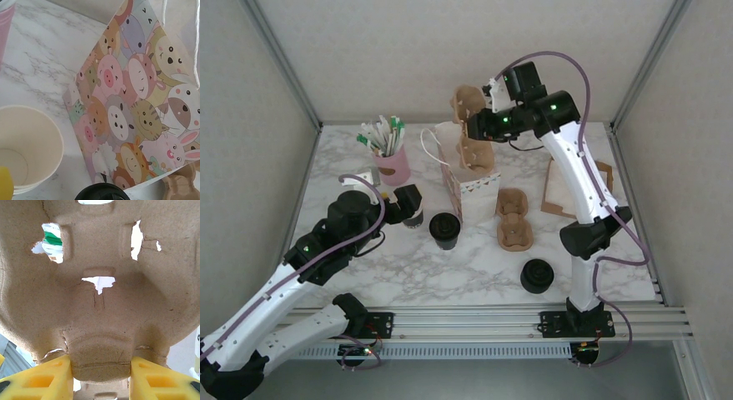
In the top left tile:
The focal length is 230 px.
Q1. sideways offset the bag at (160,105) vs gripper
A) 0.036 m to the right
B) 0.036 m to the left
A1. A) 0.036 m to the right

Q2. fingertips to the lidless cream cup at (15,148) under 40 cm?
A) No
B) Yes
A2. B) Yes

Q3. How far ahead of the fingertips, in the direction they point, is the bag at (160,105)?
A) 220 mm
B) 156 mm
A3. B) 156 mm

